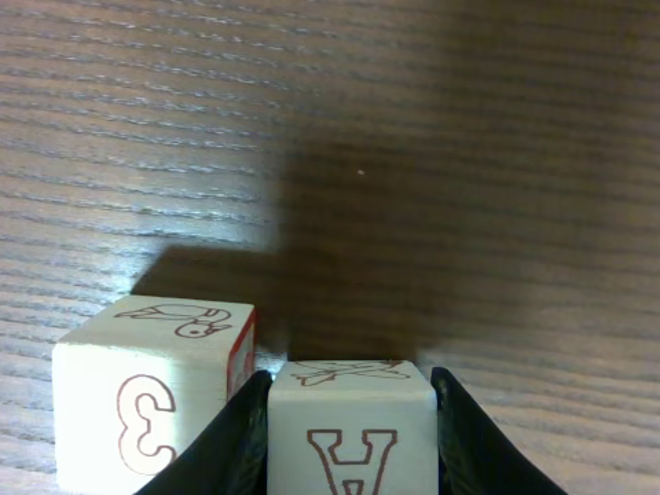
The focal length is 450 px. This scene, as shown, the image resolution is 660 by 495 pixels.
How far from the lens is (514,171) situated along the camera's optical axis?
0.329 ft

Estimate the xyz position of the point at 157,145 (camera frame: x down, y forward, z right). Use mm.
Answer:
(-23, 100, -38)

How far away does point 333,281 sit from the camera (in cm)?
10.6

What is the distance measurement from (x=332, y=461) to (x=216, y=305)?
4.4 cm

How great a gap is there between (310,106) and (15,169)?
68 mm

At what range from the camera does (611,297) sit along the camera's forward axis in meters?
0.106

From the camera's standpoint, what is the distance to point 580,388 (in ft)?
0.363

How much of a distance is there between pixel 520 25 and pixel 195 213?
0.273 feet

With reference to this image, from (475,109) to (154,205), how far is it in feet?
0.247

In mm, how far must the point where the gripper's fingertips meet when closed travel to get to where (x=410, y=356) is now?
24

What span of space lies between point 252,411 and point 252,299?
0.037 metres

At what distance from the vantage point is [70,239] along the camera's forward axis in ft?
0.343

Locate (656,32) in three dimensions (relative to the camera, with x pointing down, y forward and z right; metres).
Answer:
(-0.047, 0.094, 0.071)

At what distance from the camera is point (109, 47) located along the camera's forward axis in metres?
0.096

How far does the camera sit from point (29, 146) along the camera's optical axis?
10.0cm

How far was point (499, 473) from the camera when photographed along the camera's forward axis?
0.056m

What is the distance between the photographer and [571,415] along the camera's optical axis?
4.42 inches

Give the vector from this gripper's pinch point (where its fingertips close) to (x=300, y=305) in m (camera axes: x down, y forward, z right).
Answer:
(-0.020, 0.012, -0.010)

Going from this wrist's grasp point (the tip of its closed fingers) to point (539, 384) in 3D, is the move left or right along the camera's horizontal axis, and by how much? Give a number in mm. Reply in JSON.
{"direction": "right", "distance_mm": 50}

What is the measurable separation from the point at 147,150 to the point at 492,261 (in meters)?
0.083

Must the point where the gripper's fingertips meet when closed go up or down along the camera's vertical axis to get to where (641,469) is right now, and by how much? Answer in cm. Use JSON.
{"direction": "down", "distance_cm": 2.5}

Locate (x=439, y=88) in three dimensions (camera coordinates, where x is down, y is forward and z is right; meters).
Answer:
(-0.035, 0.097, 0.024)
